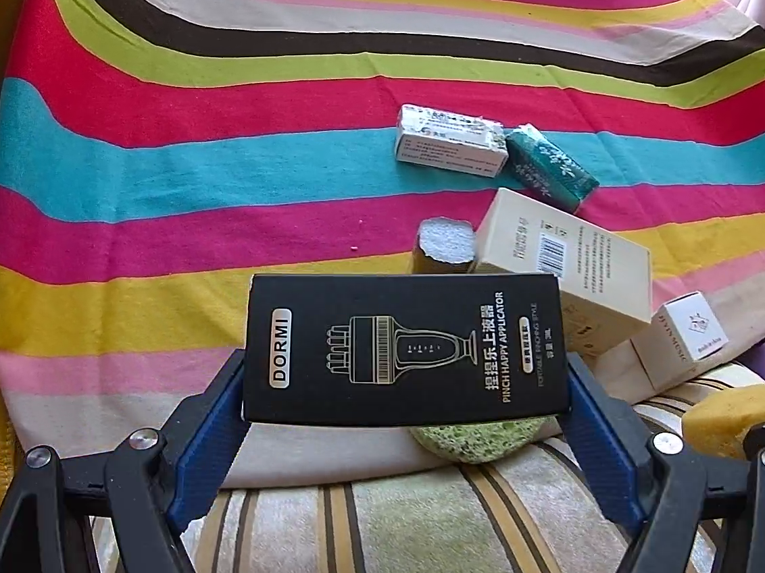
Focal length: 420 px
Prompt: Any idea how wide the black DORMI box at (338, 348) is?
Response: 3.7 centimetres

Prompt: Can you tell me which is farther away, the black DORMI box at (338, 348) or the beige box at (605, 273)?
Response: The beige box

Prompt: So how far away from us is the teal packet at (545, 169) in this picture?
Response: 26.5 centimetres

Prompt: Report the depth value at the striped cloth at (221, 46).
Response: 32.0 centimetres

